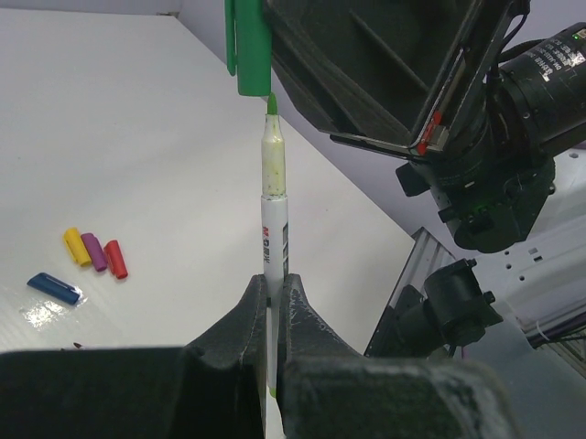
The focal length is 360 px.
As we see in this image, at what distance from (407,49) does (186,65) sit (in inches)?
24.71

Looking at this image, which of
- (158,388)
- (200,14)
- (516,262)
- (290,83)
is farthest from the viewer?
(200,14)

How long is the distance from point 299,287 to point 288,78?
3.08 inches

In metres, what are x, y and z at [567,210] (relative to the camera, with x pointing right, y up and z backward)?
(0.214, 0.009, -0.279)

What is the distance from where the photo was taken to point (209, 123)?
1.959ft

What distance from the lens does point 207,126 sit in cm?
58.7

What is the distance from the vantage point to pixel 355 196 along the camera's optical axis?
0.703m

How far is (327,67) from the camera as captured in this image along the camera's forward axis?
11.9 centimetres

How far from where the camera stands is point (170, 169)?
0.485 meters

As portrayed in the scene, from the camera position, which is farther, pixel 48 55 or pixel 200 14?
pixel 200 14

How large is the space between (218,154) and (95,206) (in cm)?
21.4

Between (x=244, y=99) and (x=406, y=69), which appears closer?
(x=406, y=69)

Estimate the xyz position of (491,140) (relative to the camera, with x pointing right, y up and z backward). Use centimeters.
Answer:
(12.6, 5.4, -23.1)

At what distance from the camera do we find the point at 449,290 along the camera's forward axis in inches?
16.98

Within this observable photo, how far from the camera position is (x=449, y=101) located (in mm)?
161

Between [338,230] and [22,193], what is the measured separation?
0.429 m

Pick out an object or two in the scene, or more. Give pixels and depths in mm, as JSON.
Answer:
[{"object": "whitish green-tipped pen", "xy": [274, 230], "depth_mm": 130}, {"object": "green cap", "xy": [247, 46], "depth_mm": 108}]

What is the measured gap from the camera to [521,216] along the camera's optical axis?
26.3 cm
